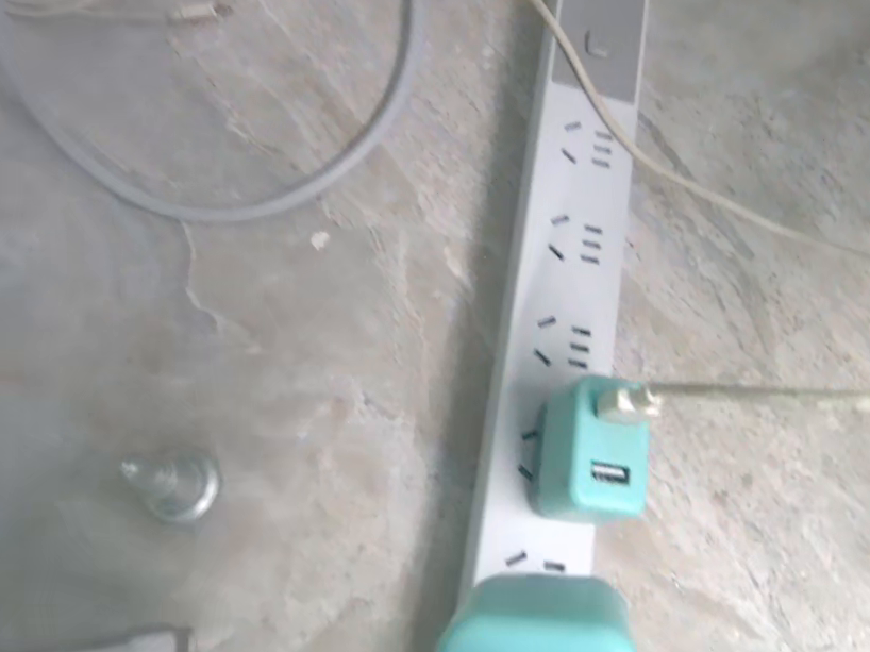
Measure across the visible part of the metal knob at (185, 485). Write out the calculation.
Physical size ≈ 3.3 cm
Edges: (137, 494), (220, 480)
Apparent size = sqrt((220 - 137)^2 + (494 - 480)^2) = 84 px
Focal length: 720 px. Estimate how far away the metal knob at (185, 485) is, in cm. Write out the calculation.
Distance from the camera = focal length * physical size / apparent size = 720 * 3.3 / 84 = 28.3 cm
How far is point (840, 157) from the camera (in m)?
0.344
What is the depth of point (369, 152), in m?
0.336
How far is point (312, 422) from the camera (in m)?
0.303
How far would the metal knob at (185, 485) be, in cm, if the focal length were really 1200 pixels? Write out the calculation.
Distance from the camera = focal length * physical size / apparent size = 1200 * 3.3 / 84 = 47.1 cm
